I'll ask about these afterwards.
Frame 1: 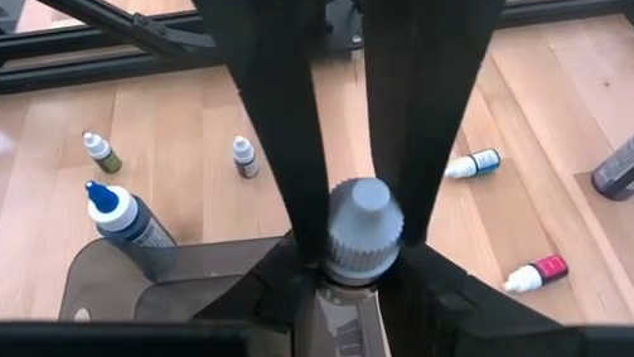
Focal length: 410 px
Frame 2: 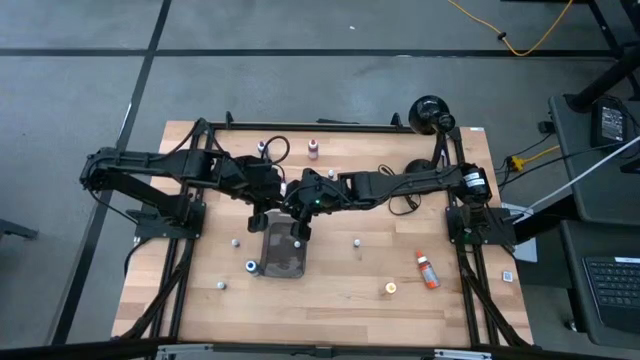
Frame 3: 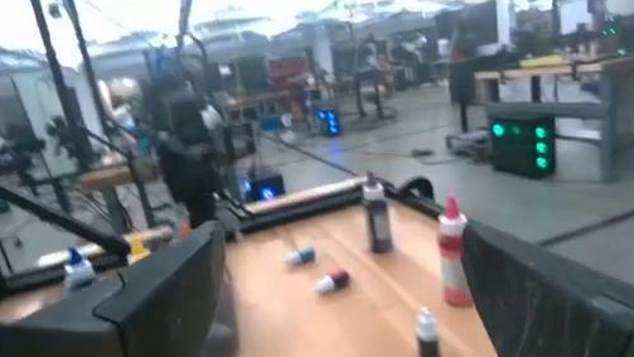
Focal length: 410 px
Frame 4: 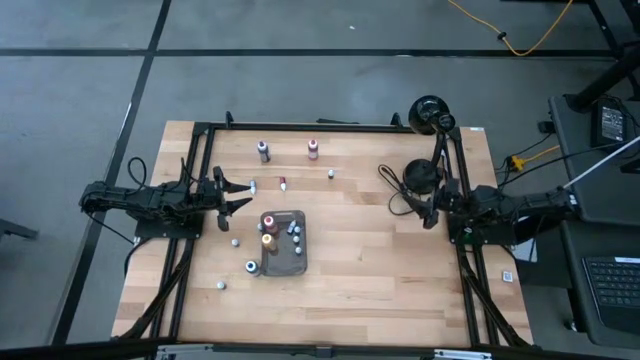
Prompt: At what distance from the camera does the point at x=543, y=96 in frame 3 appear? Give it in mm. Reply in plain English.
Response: The point at x=543, y=96 in frame 3 appears at a camera distance of 3831 mm.

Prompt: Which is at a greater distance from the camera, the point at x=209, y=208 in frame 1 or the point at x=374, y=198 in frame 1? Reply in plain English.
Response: Seen from the camera, of the point at x=209, y=208 in frame 1 and the point at x=374, y=198 in frame 1 the further one is the point at x=209, y=208 in frame 1.

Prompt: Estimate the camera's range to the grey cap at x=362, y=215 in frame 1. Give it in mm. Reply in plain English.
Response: The camera is separated from the grey cap at x=362, y=215 in frame 1 by 72 mm.

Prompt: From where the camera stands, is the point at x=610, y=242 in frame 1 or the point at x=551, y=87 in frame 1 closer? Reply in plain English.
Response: Of the two, the point at x=610, y=242 in frame 1 and the point at x=551, y=87 in frame 1, the one nearest the camera is the point at x=610, y=242 in frame 1.

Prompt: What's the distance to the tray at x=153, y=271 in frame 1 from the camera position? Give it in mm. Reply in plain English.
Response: The tray at x=153, y=271 in frame 1 sits 312 mm from the camera.

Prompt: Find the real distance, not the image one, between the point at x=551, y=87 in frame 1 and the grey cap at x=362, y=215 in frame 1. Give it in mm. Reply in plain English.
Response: From the point at x=551, y=87 in frame 1 to the grey cap at x=362, y=215 in frame 1 it is 430 mm.

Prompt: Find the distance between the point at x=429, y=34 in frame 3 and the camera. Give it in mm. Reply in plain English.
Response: Along the camera's viewing axis, the point at x=429, y=34 in frame 3 is 4878 mm out.

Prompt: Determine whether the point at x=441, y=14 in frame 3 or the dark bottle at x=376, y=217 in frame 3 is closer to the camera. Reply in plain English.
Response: Of the two, the point at x=441, y=14 in frame 3 and the dark bottle at x=376, y=217 in frame 3, the one nearest the camera is the dark bottle at x=376, y=217 in frame 3.

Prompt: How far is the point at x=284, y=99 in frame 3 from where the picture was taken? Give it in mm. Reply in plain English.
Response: The depth of the point at x=284, y=99 in frame 3 is 4735 mm.

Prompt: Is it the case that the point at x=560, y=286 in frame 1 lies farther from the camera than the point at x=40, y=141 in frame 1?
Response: no

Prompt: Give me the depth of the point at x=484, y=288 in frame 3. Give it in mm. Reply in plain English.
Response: As far as I can tell, the point at x=484, y=288 in frame 3 is 96 mm from the camera.

